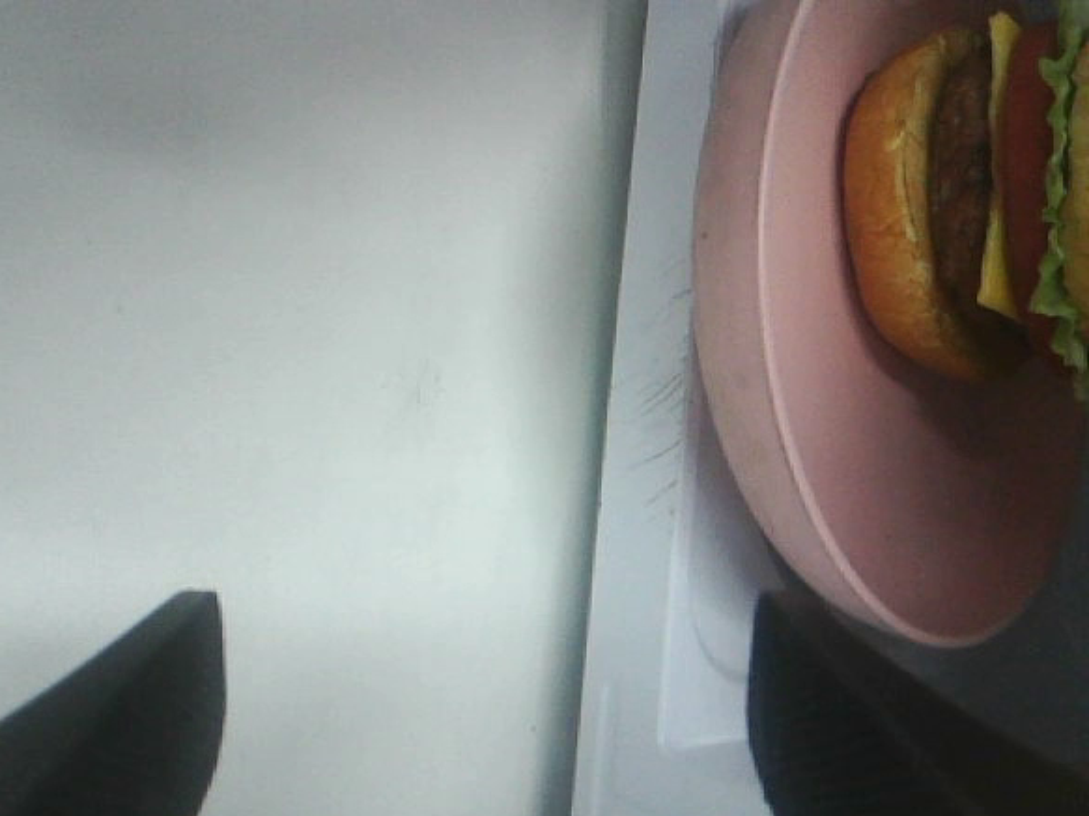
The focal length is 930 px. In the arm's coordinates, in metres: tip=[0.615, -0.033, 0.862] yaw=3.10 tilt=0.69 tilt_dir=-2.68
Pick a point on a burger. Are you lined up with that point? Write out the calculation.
Burger: pixel (934, 204)
Where the gripper would land, going straight down: (190, 527)
Error right in the image ~ 0.193 m
Error up in the image ~ 0.083 m
Image right, in the arm's axes = (cos(yaw), sin(yaw)) = (cos(3.10), sin(3.10)) = (-0.999, 0.042)
Image up, in the arm's axes = (-sin(yaw), cos(yaw)) = (-0.042, -0.999)
Move = error right * image right + error up * image up = 0.193 * (-0.999, 0.042) + 0.083 * (-0.042, -0.999) = (-0.196, -0.075) m
Goal = tip + move = (0.615, -0.033) + (-0.196, -0.075) = (0.419, -0.108) m
Distance to move = sqrt((-0.196)**2 + (-0.075)**2) = 0.210 m
Lined up (within 0.02 m)? 0.210 >= 0.02, so no
